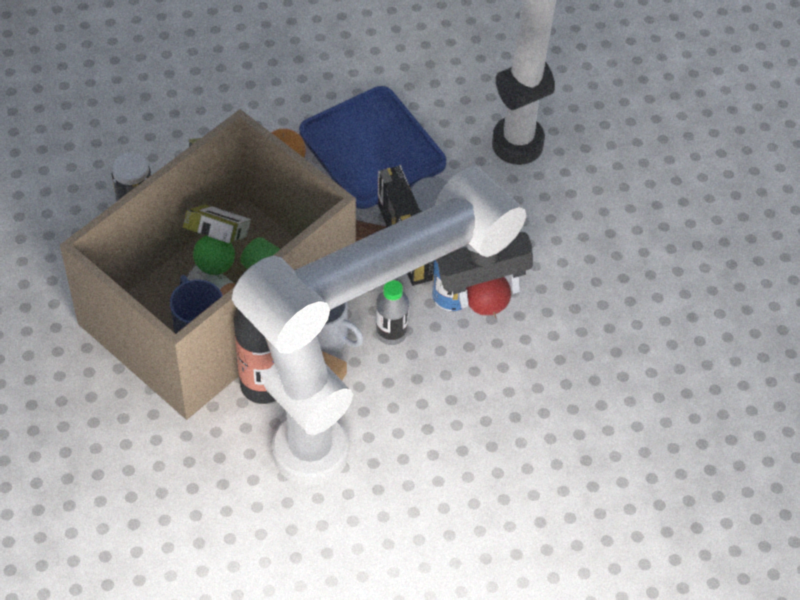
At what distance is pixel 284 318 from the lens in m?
2.323

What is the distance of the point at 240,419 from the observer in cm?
280.2

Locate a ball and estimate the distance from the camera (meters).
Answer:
(213, 255), 2.841 meters

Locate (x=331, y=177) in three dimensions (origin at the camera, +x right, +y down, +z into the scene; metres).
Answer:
(-0.118, -0.212, 3.075)

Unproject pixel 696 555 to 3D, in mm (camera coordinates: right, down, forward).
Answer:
(448, 386, 2687)

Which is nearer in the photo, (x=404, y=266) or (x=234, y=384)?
(x=404, y=266)

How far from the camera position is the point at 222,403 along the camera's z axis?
9.243 ft

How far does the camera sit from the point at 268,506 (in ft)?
8.913

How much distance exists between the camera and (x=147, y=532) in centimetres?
268.7

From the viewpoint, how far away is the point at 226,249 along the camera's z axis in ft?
9.354

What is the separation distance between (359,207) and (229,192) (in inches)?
8.84

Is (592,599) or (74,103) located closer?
(592,599)

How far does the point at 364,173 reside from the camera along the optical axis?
10.105ft

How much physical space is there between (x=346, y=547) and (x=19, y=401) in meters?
0.577

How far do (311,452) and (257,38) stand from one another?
2.988 feet

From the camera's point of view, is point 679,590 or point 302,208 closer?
point 679,590

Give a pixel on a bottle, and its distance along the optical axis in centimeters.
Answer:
(392, 314), 281.3 centimeters

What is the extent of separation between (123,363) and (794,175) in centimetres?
120.3

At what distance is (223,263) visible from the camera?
2851 mm
